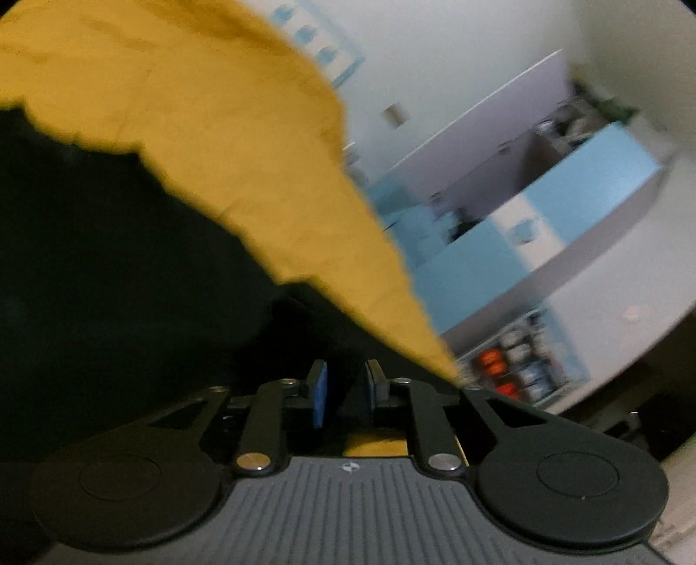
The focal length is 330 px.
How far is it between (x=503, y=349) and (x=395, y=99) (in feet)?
5.492

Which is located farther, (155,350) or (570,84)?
(570,84)

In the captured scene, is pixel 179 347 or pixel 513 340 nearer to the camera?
pixel 179 347

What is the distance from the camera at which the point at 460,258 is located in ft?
5.654

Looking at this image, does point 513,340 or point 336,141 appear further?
point 513,340

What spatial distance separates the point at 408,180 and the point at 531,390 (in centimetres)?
141.0

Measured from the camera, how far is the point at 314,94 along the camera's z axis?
129.0 cm

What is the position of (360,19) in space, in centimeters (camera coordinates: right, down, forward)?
(5.1, -148.3, 131.6)

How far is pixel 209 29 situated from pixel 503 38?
184.0cm

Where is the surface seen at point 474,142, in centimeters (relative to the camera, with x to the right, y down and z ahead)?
(74.4, -89.4, 171.5)

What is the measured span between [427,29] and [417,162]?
0.876 metres

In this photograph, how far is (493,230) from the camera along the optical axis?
1641 millimetres

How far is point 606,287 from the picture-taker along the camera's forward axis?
5.590 feet

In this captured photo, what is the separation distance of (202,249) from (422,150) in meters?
1.677

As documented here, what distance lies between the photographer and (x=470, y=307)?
5.379 feet

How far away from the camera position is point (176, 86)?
466 millimetres

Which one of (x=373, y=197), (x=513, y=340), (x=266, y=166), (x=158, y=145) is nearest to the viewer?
(x=158, y=145)

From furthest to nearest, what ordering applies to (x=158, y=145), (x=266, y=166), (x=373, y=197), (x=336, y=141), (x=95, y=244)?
1. (x=373, y=197)
2. (x=336, y=141)
3. (x=266, y=166)
4. (x=158, y=145)
5. (x=95, y=244)

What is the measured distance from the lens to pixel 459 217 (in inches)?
80.89

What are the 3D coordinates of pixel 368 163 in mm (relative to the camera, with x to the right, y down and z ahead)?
(122, -884, 2141)

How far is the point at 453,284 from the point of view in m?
1.719

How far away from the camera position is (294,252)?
440 mm

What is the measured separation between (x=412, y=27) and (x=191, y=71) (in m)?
1.501
